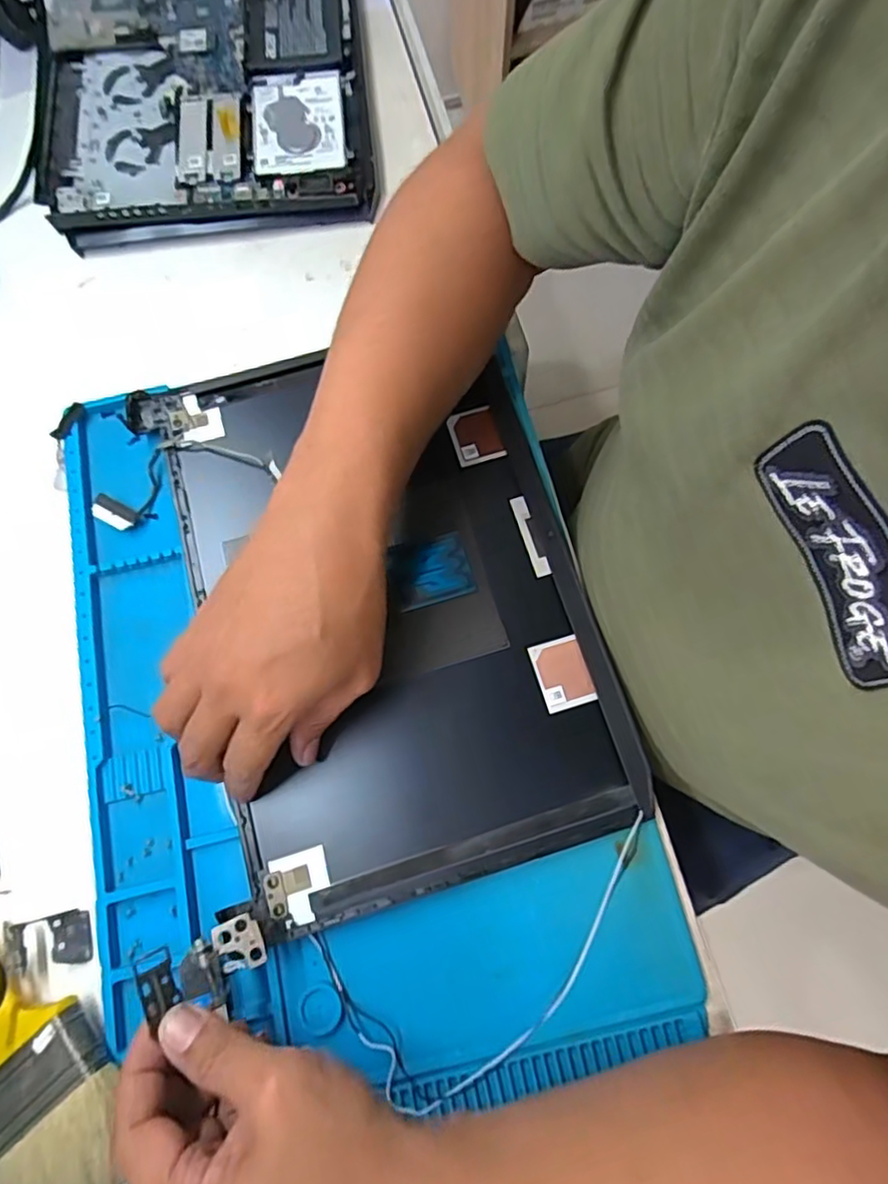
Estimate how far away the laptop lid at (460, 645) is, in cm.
40.3
